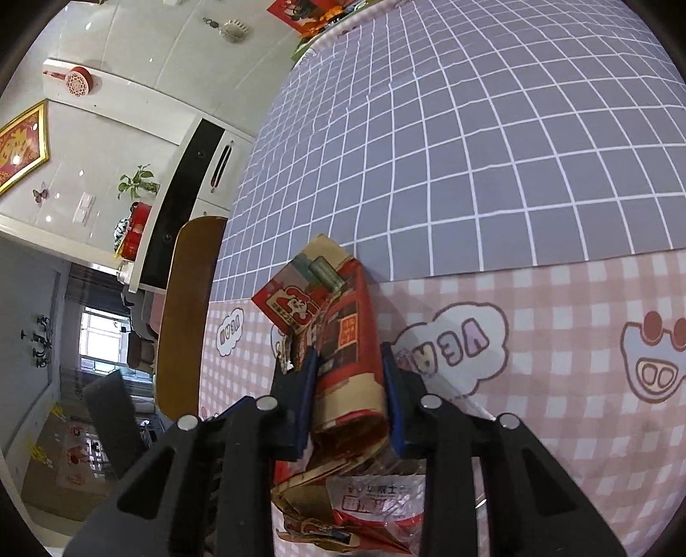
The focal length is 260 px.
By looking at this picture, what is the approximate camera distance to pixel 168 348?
1.464ft

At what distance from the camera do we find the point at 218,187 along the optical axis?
1.114 metres

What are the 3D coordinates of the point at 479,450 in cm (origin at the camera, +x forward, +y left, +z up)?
(6.3, -4.2, -5.1)

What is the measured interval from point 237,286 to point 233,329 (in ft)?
0.210

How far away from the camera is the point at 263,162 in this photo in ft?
1.412

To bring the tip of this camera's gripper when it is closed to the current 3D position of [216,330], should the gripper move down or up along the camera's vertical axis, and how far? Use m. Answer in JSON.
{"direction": "down", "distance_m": 0.036}

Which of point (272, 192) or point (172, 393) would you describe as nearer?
point (272, 192)

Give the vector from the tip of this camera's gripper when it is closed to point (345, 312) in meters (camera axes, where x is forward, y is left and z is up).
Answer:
(0.017, 0.001, 0.022)

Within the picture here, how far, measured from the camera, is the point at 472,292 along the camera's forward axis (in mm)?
149

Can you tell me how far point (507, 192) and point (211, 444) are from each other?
0.652 ft

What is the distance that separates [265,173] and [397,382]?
41.5 cm

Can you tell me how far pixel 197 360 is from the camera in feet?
1.498

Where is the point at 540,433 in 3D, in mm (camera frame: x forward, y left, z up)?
(98, -107, -81)

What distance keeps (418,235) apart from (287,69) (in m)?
1.122

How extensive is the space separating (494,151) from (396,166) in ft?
0.288

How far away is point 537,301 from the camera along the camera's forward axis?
11.9 cm

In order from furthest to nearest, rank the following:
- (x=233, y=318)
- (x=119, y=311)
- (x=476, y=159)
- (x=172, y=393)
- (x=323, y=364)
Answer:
(x=119, y=311)
(x=172, y=393)
(x=233, y=318)
(x=476, y=159)
(x=323, y=364)

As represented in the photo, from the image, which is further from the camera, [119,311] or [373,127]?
[119,311]

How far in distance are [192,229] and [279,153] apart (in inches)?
10.34

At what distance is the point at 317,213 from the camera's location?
0.274 meters

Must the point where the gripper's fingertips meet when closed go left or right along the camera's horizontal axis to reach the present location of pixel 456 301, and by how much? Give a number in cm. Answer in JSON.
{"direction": "right", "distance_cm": 6.8}

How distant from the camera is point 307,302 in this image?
20.3 cm

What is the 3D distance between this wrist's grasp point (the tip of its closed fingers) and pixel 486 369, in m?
0.081

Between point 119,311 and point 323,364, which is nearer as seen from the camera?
point 323,364

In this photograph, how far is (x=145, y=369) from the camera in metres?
2.336

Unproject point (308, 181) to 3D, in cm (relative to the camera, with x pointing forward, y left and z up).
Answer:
(30.4, 4.6, 13.0)

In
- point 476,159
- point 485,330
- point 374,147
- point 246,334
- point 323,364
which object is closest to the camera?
point 323,364
